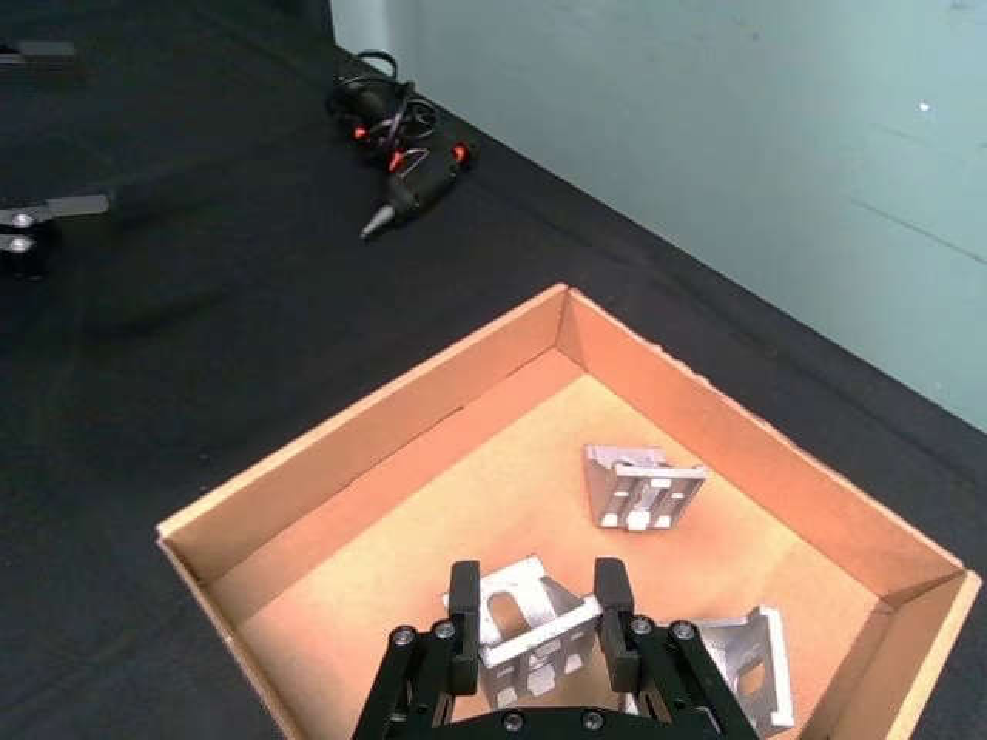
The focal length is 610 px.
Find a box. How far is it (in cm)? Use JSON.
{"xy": [327, 548], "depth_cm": 23.5}
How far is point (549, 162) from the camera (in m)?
0.816
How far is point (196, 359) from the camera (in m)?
0.294
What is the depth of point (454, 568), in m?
0.157
